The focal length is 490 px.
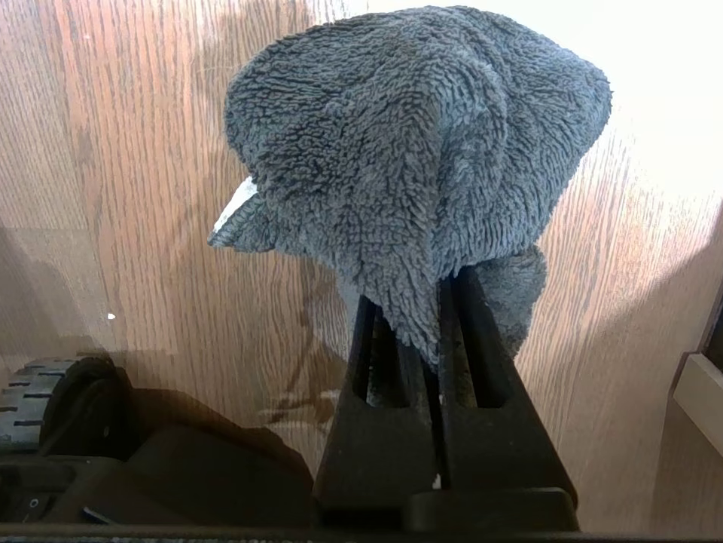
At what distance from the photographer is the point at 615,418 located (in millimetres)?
611

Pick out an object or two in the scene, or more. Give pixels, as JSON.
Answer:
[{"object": "cloth", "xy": [414, 150]}]

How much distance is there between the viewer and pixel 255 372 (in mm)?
562

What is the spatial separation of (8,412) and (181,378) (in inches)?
6.46

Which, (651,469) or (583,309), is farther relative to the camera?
(651,469)

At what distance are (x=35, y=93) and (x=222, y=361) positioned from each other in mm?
315

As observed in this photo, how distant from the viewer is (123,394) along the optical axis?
0.566 meters

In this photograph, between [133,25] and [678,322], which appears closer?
[133,25]

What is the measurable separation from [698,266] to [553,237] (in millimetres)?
184

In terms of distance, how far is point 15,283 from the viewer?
1.723 feet

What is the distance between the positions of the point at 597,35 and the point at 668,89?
9.2 centimetres

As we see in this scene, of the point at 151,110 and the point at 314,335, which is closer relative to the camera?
the point at 151,110

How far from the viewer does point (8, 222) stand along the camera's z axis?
19.53 inches

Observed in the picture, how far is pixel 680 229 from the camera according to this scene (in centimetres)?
50.4

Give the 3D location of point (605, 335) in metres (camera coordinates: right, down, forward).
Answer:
(0.284, 0.074, 0.555)

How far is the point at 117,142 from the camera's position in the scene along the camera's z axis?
45.6cm

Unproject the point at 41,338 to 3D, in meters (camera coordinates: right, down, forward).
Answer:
(-0.359, 0.075, 0.553)

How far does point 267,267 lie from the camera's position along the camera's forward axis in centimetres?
50.6
